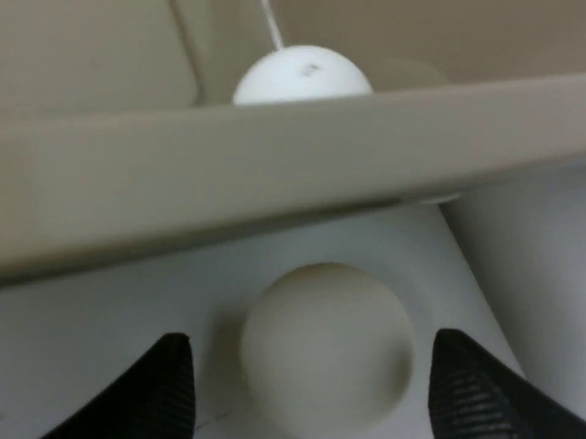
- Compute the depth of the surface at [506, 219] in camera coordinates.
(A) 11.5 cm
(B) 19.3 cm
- (B) 19.3 cm
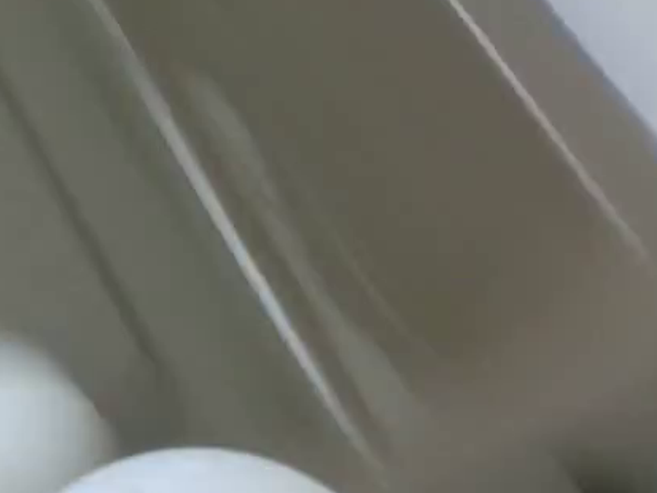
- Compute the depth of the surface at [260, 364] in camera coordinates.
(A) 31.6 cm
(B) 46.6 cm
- (A) 31.6 cm
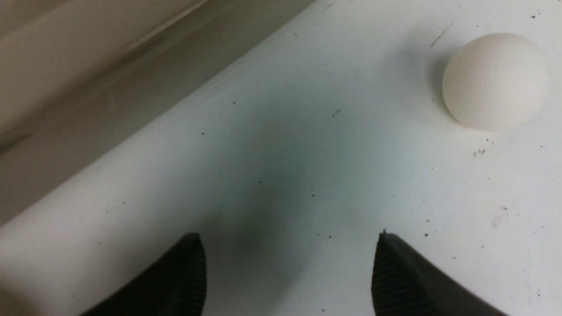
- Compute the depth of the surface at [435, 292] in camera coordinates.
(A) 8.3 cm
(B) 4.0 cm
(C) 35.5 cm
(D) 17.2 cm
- (A) 8.3 cm
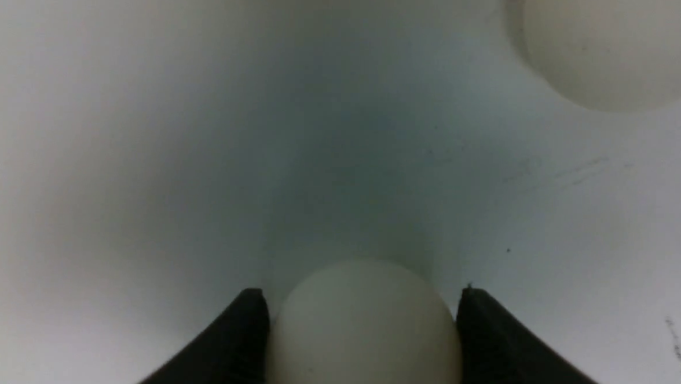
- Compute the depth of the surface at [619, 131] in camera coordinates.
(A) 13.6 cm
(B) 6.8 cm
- (A) 13.6 cm
